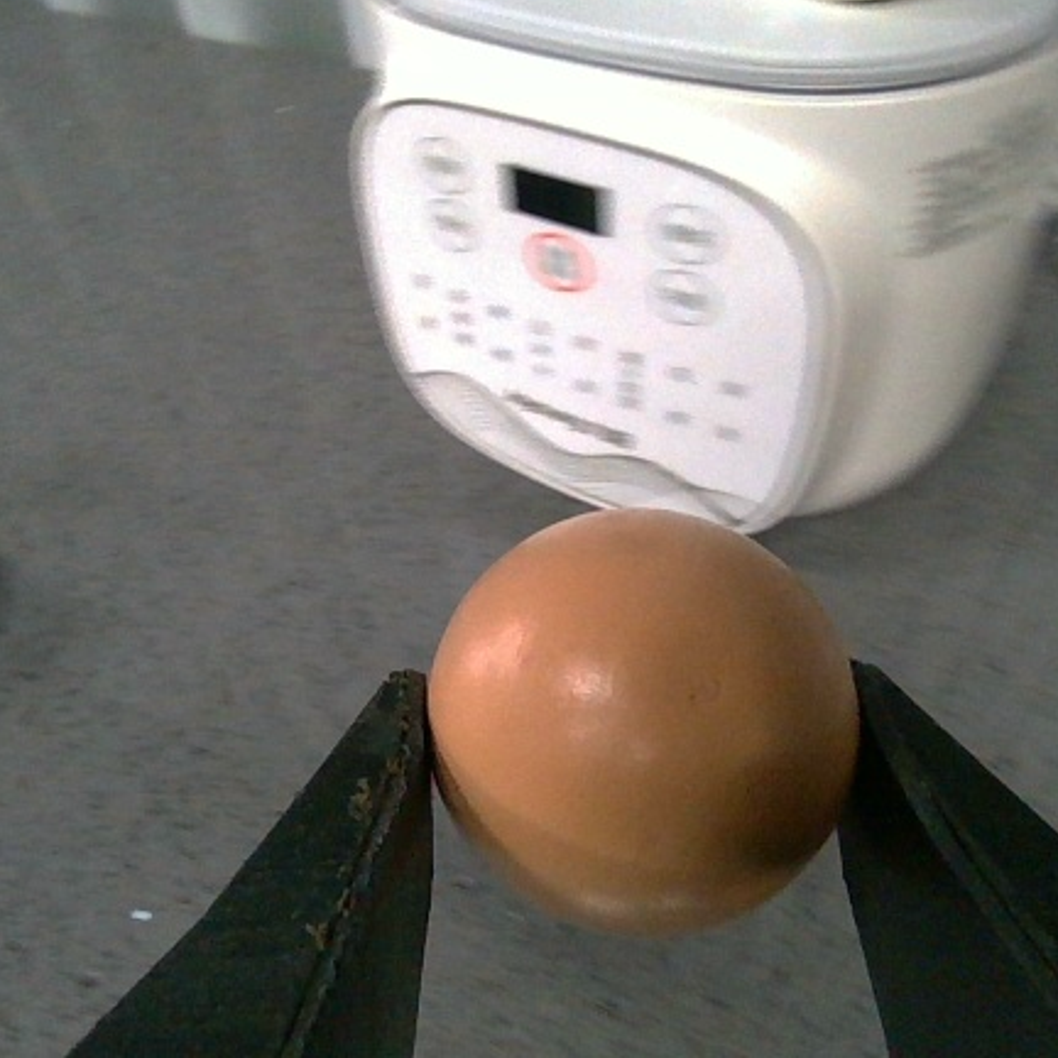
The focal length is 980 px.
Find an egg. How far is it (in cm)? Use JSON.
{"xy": [640, 696], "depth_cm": 8.2}
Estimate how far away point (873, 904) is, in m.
0.083
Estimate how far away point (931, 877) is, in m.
0.073
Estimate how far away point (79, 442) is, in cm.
40.6
